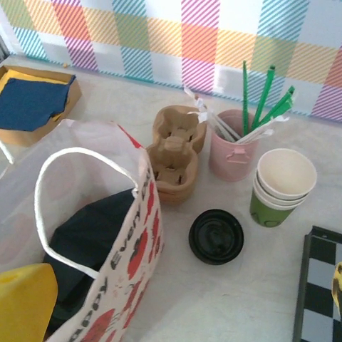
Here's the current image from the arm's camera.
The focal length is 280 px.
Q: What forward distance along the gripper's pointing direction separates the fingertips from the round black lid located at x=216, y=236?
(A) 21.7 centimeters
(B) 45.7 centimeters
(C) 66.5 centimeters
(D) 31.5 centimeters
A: (D) 31.5 centimeters
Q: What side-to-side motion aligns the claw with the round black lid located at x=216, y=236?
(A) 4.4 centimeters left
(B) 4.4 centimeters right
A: (B) 4.4 centimeters right
